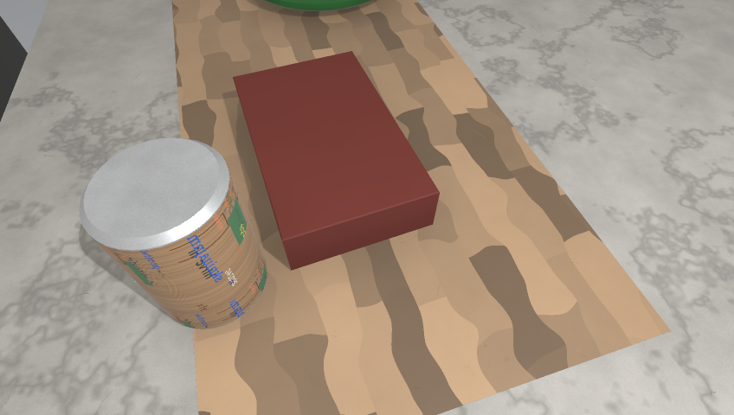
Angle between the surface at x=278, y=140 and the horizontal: 0°
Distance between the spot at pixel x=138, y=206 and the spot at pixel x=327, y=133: 16.2 cm
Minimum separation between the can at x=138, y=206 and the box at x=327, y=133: 1.5 cm
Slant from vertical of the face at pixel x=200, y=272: 0°
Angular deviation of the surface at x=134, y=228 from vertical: 90°
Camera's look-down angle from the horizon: 53°
